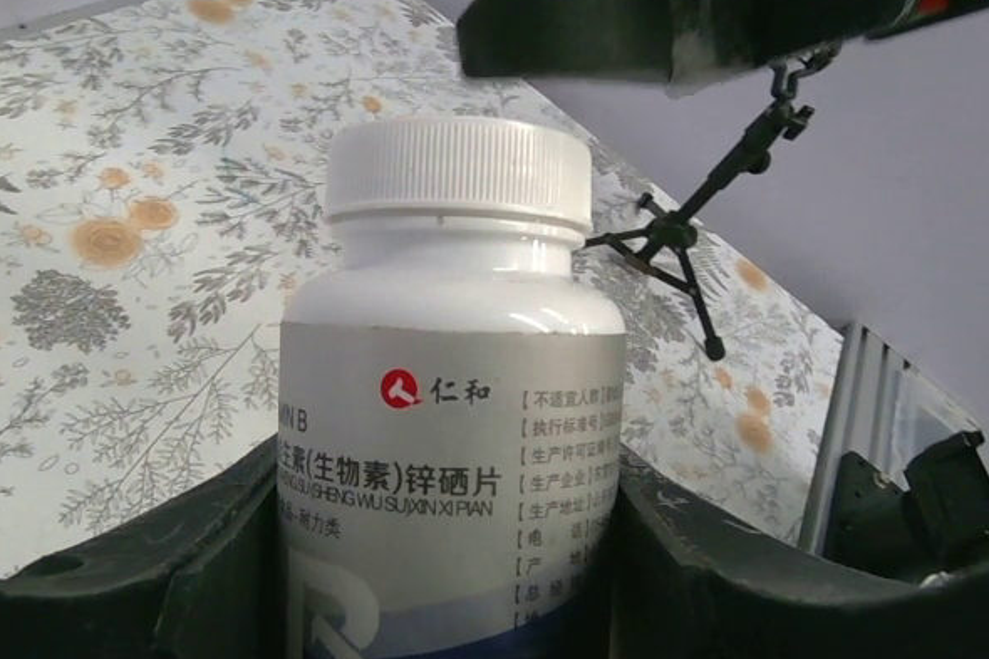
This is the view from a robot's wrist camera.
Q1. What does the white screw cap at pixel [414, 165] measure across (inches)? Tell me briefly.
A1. 0.5 inches

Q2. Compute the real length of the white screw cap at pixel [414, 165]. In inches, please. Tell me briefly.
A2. It's about 1.4 inches long.

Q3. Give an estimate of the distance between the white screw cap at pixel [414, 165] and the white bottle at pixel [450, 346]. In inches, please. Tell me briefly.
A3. Best guess: 0.9 inches.

